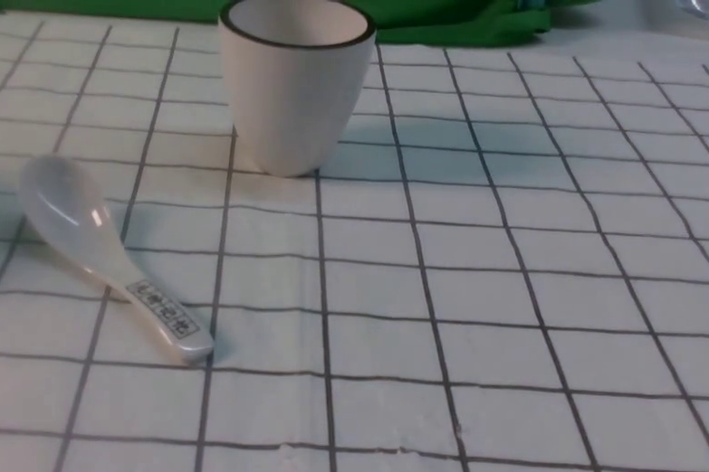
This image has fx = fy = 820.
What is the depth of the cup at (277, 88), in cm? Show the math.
Actual size: about 6.7 cm
Opposite edges: (226, 88), (360, 88)
Apparent size = 360 - 226 = 134 px
Distance from the camera = focal length * actual size / apparent size = 820 * 6.7 / 134 = 41.0 cm
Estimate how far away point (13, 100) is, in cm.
49.8
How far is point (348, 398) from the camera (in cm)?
32.0
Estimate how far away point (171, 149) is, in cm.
46.3
